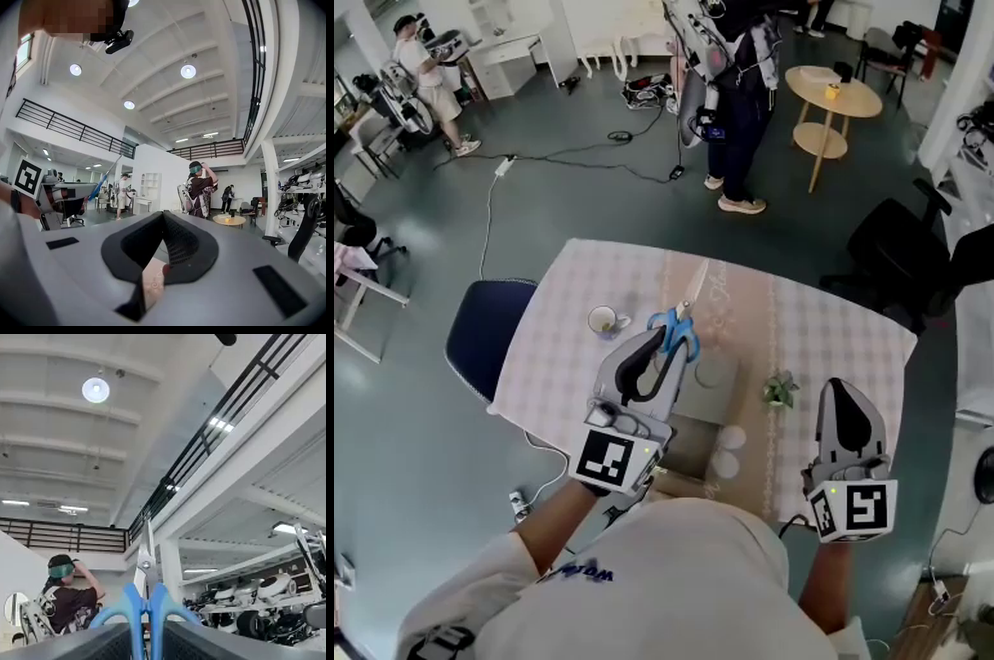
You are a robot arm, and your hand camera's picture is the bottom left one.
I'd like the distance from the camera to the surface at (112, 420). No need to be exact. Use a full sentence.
The camera is separated from the surface at (112, 420) by 544 centimeters.
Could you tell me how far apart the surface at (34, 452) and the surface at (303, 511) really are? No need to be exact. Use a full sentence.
The direct distance between the surface at (34, 452) and the surface at (303, 511) works out to 766 centimeters.
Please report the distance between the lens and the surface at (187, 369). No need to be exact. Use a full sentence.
Along the camera's viewing axis, the surface at (187, 369) is 351 centimeters out.
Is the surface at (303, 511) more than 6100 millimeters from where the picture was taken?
no
